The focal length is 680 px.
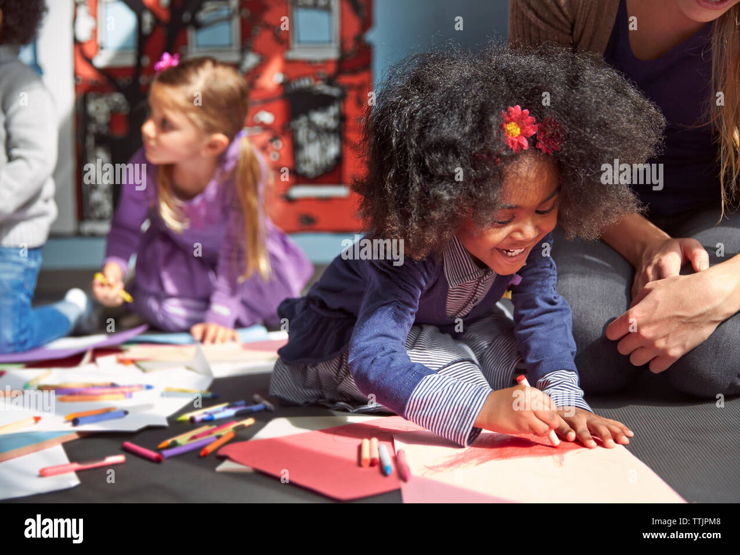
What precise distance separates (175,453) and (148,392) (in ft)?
1.40

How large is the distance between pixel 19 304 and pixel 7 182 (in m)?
0.34

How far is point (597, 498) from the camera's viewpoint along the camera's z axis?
36.4 inches

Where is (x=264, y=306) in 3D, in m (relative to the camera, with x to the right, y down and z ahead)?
(-0.34, 0.09, 2.23)

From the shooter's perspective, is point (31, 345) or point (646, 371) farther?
point (31, 345)

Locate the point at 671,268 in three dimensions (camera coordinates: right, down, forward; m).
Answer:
(0.58, -0.02, 1.30)

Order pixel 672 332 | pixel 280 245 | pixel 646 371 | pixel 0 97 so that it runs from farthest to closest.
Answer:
pixel 280 245 > pixel 0 97 > pixel 646 371 > pixel 672 332

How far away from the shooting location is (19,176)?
1.88 metres

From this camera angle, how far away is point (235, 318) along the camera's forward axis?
2.15 metres

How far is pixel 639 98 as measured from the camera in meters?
1.09

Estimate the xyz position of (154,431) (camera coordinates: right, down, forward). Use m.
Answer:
(-0.40, 0.29, 1.27)

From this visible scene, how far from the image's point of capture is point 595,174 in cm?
105

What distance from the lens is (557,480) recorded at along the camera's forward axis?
38.4 inches

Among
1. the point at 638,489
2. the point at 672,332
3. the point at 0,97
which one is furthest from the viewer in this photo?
the point at 0,97

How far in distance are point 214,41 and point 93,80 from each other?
63 centimetres

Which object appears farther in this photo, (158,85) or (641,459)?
(158,85)

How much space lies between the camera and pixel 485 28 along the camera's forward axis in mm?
3006

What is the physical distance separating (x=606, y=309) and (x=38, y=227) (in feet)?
5.25

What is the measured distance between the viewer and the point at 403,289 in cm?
113

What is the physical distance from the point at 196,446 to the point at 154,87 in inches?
48.2

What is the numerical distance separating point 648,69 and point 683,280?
47cm

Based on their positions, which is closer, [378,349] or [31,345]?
[378,349]

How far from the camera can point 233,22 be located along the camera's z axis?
11.2ft
